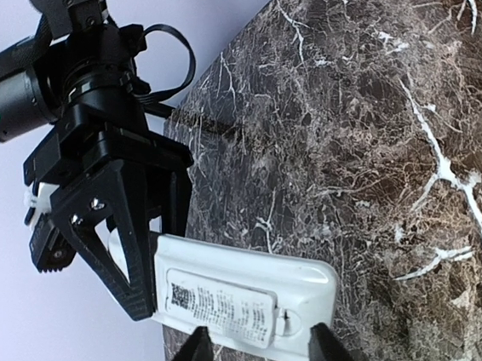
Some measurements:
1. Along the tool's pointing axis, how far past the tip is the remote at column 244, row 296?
about 2.1 centimetres
